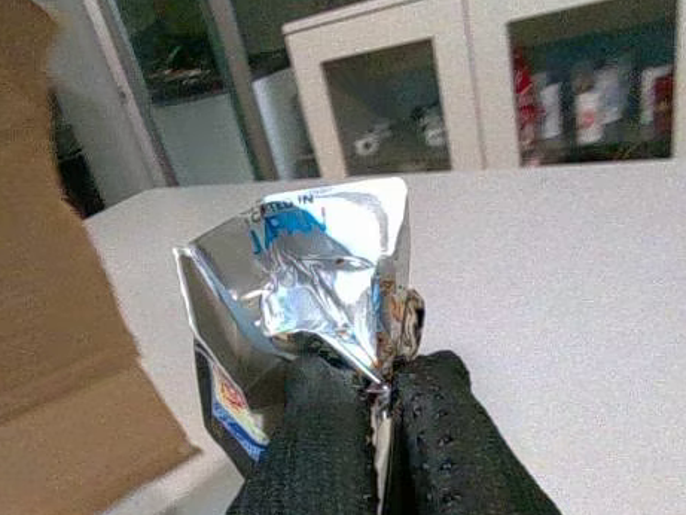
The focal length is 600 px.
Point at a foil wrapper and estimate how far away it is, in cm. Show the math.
Position in the image: (304, 273)
Endpoints: (195, 340), (419, 299)
Size in the image = sqrt((419 - 195)^2 + (340 - 299)^2) = 228 px
Physical size ≈ 4.2 cm
Depth = focal length * physical size / size in the image = 600 * 4.2 / 228 = 11.1 cm
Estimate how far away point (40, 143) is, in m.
0.238
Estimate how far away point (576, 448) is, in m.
0.256
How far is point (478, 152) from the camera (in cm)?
99.0
